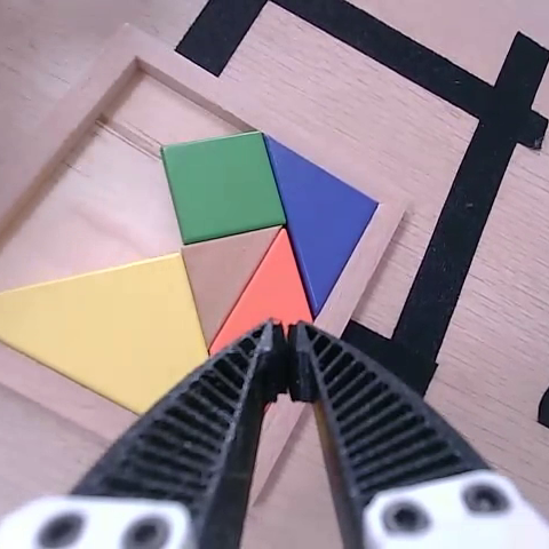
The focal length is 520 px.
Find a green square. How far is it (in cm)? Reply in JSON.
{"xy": [221, 187], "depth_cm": 17.9}
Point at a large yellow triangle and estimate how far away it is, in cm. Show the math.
Position in the image: (94, 326)
Edges: (74, 277), (100, 394)
Span in pixels = √((100 - 74)² + (394 - 277)²) = 120 px
Real span ≈ 3.7 cm
Distance = focal length · real span / span in pixels = 520 · 3.7 / 120 = 16.0 cm
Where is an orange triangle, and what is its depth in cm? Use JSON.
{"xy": [267, 292], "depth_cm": 17.3}
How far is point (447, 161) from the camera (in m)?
0.210
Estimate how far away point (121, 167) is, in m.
0.179
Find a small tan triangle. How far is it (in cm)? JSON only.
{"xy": [224, 276], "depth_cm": 17.1}
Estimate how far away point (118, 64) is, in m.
0.184
